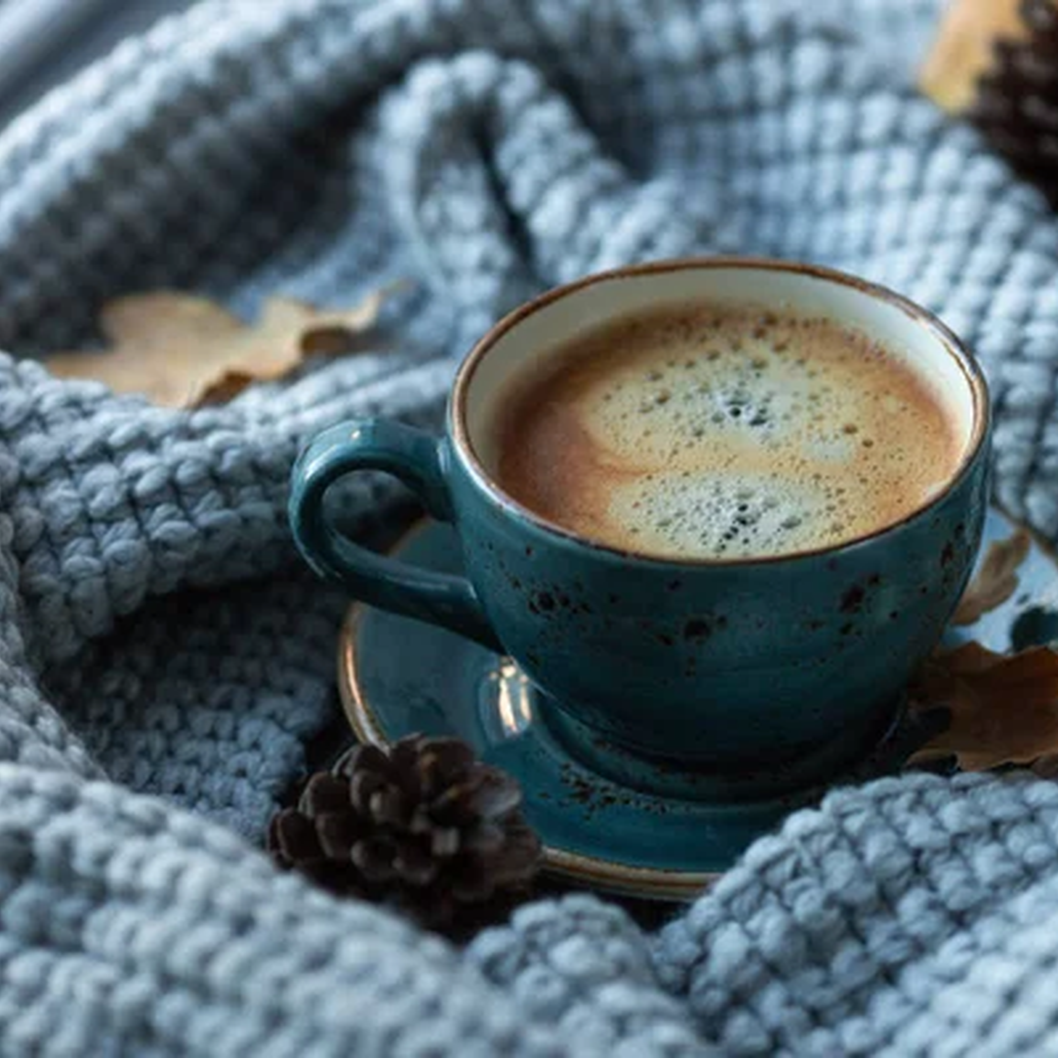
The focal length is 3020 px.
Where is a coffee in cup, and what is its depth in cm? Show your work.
Pixel: (726, 435)
Opposite edges: (503, 435), (969, 429)
Apparent size = sqrt((969 - 503)**2 + (435 - 429)**2) = 466 px
Real size ~ 8.2 cm
Distance from the camera = focal length * real size / apparent size = 3020 * 8.2 / 466 = 53.1 cm
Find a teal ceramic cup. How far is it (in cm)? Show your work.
Pixel: (673, 620)
Opposite edges: (292, 498), (953, 604)
Apparent size = sqrt((953 - 292)**2 + (604 - 498)**2) = 669 px
Real size ~ 11.1 cm
Distance from the camera = focal length * real size / apparent size = 3020 * 11.1 / 669 = 50.1 cm
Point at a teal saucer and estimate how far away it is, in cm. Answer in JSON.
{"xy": [577, 797], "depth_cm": 52.0}
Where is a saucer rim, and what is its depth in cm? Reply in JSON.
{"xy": [564, 858], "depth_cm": 50.3}
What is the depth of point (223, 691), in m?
0.549
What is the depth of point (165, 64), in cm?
63.2
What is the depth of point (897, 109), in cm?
63.2
